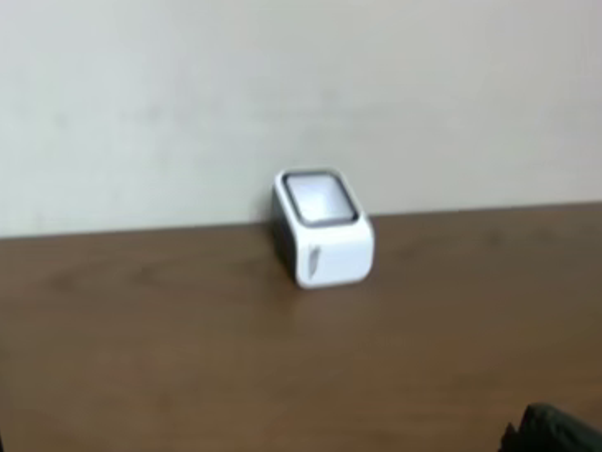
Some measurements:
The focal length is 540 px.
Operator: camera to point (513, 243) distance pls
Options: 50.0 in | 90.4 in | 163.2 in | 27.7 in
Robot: 27.7 in
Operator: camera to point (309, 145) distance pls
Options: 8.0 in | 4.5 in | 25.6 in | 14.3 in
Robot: 25.6 in
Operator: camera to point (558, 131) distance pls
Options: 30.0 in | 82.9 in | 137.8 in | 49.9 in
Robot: 30.0 in
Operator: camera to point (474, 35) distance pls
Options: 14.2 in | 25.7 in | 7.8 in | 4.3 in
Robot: 25.7 in
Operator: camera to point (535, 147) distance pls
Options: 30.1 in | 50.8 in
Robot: 30.1 in
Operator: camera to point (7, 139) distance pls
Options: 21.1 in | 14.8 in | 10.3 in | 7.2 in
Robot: 21.1 in
